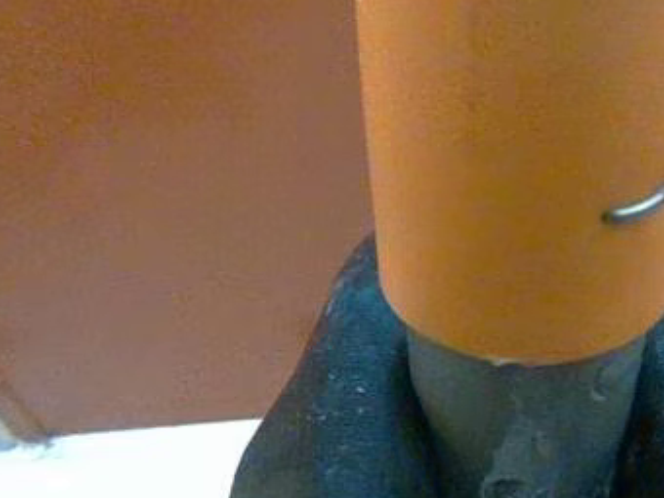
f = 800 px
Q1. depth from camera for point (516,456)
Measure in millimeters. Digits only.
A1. 65

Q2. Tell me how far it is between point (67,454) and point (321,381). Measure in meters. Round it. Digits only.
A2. 1.12

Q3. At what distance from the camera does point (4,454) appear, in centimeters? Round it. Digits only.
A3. 112

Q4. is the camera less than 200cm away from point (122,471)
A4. yes

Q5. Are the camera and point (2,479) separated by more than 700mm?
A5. yes

